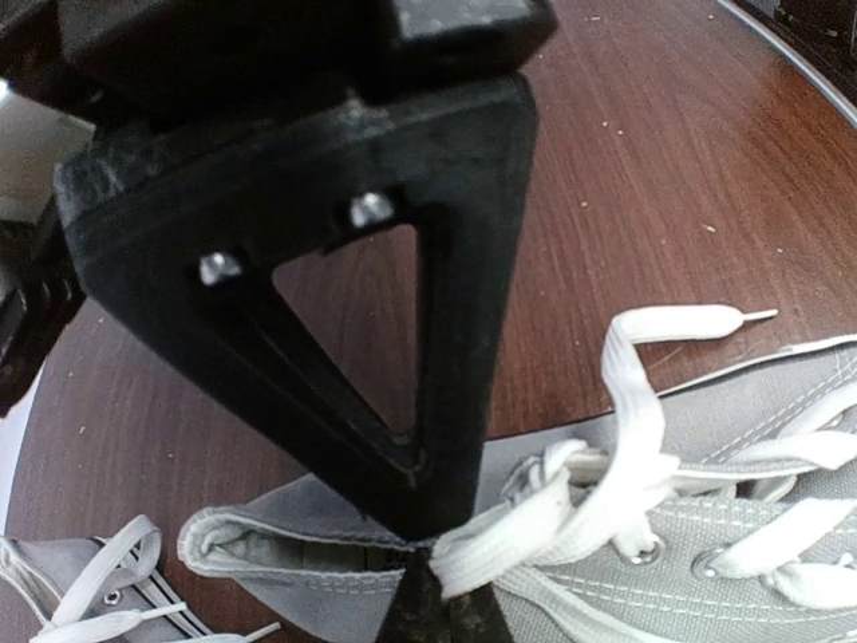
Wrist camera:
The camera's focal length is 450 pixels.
> what's the in-plane offset to the grey sneaker at [94, 590] from the tool tip's line
5.2 inches left, 1.9 inches down
> Distance and direction, both horizontal and vertical, from the gripper's aim to the grey canvas shoe at [688, 516]?
1.9 inches right, 0.9 inches up
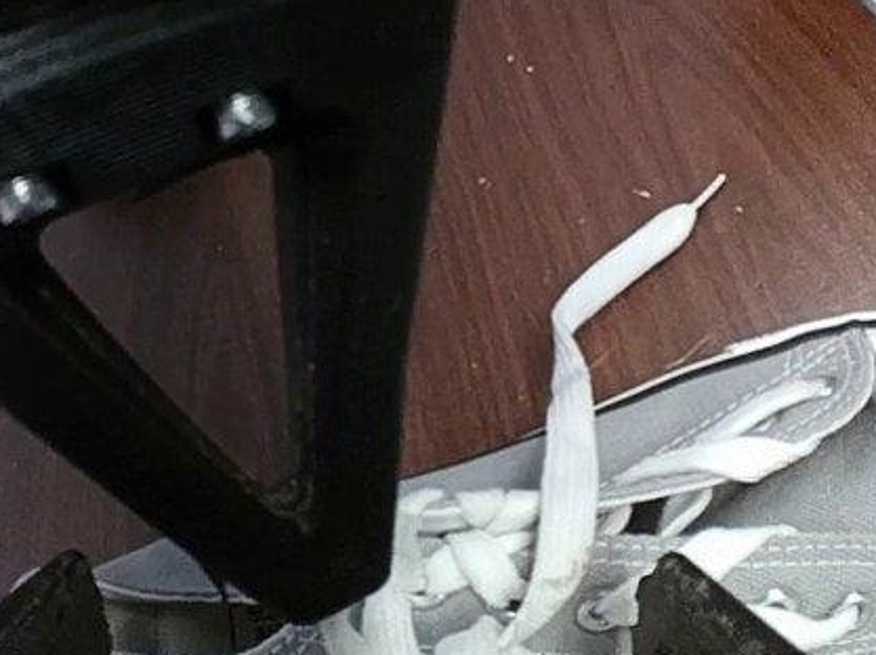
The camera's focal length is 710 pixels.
> what's the in-plane offset to the grey canvas shoe at [822, 465] from the tool tip's line
3.4 inches right, 0.0 inches up
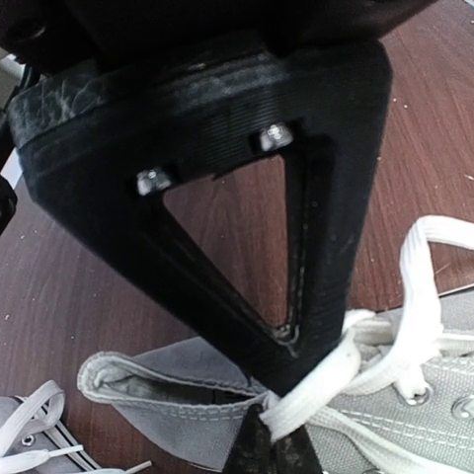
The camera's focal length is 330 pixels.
> what's the in-plane offset to the grey sneaker at [454, 382] from the tool tip's line
1.9 inches right, 0.9 inches up
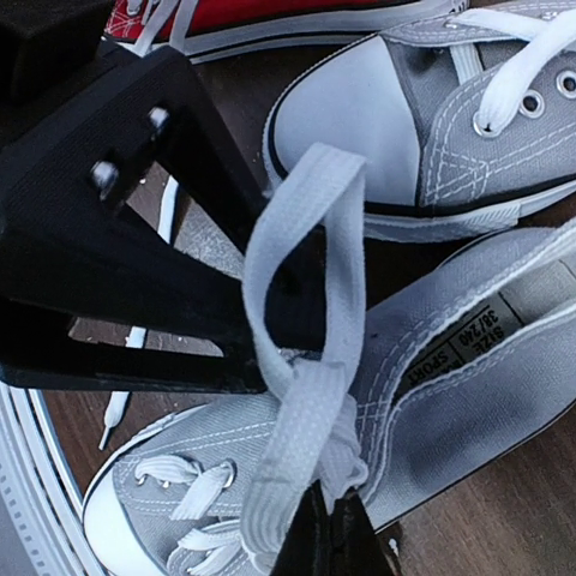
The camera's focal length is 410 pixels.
> what's the in-plane offset to the grey sneaker at [483, 351] from the tool tip's line
1.7 inches right, 1.0 inches up
